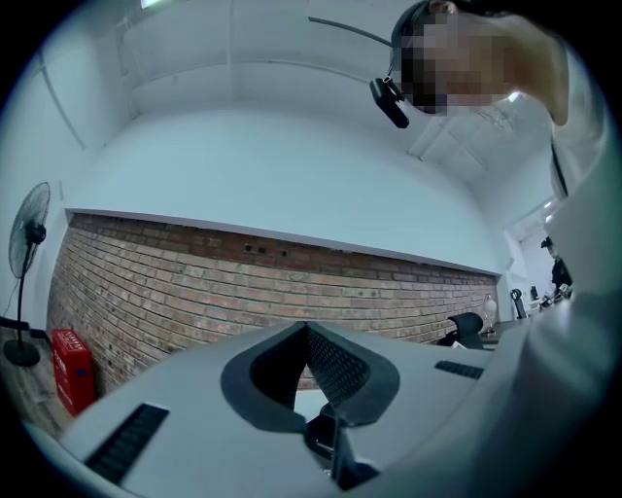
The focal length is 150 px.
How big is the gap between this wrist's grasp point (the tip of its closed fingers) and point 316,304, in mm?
677

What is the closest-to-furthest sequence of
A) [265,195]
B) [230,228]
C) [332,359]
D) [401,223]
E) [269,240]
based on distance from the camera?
[332,359]
[230,228]
[265,195]
[269,240]
[401,223]

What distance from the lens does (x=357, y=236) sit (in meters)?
0.791

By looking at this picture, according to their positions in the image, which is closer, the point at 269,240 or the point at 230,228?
the point at 230,228

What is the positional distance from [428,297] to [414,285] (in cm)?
17.6

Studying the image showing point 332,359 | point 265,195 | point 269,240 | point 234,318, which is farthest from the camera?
point 269,240

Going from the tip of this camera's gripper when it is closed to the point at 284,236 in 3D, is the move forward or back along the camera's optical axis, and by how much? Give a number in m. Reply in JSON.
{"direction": "forward", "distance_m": 0.631}

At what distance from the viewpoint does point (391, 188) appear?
3.473 ft

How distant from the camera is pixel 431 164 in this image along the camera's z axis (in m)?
1.611

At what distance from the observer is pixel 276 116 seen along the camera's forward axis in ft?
3.773

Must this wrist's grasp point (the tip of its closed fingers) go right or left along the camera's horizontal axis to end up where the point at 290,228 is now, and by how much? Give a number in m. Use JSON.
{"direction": "left", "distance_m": 0.112}

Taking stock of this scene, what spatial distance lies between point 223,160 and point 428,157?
2730 millimetres

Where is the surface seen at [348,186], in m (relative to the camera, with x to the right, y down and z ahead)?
(0.254, -0.427, 0.936)

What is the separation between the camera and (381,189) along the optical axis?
101.9cm

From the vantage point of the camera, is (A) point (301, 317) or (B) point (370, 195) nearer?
(A) point (301, 317)

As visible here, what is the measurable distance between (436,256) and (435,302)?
1.238 ft

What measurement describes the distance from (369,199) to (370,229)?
0.242 meters

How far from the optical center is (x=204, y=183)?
715mm

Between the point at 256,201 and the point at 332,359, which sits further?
the point at 256,201

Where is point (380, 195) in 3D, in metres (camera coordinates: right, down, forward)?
(0.508, -0.388, 0.981)

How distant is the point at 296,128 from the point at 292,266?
1.230 meters

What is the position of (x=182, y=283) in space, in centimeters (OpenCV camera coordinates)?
(-69.3, 18.7, 62.9)

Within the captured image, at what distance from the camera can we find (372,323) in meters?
0.766

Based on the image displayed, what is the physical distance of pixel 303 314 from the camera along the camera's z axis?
0.709m

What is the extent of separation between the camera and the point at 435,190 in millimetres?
1321

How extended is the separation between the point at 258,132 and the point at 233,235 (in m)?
0.909

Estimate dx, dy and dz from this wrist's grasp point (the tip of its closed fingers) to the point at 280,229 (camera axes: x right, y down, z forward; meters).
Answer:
(-0.159, -0.151, 0.597)
